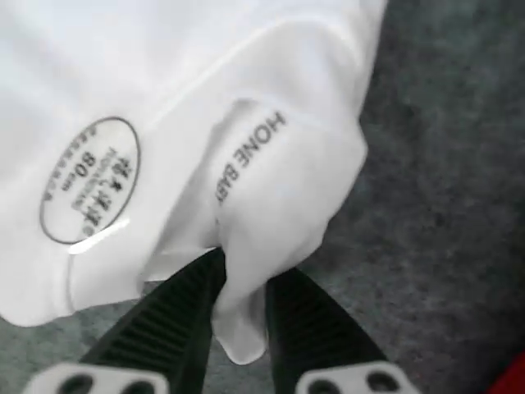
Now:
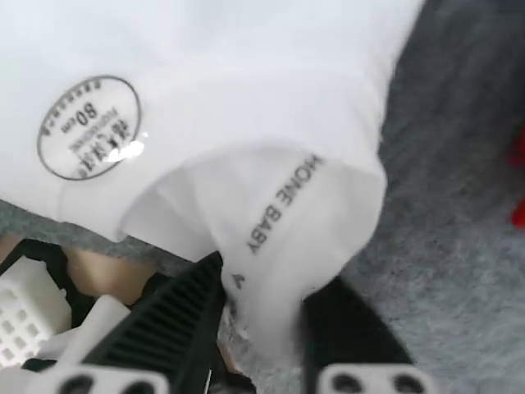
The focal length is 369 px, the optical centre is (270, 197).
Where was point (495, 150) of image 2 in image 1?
out of view
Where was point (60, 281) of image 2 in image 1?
out of view
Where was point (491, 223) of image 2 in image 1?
out of view
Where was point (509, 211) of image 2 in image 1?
out of view
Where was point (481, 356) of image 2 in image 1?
out of view
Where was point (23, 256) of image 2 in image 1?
out of view
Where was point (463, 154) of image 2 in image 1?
out of view
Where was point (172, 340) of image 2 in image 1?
on the gripper
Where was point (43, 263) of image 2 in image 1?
out of view
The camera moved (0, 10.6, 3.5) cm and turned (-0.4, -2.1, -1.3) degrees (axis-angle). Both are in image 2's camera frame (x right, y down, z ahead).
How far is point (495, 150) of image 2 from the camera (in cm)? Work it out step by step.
Match in image 1: out of view, so can't triangulate
Depth ~ 11.8 cm
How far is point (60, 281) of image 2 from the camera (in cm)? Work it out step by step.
Match in image 1: out of view, so can't triangulate
Depth ~ 15.5 cm
